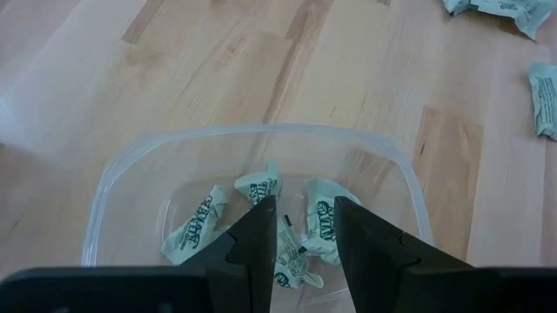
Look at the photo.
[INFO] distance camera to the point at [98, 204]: 6.4 inches.
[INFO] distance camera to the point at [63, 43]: 7.7 inches.
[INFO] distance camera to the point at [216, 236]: 6.3 inches.
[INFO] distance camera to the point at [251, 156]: 7.0 inches.
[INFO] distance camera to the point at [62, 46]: 7.6 inches.
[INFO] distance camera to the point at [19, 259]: 5.9 inches.
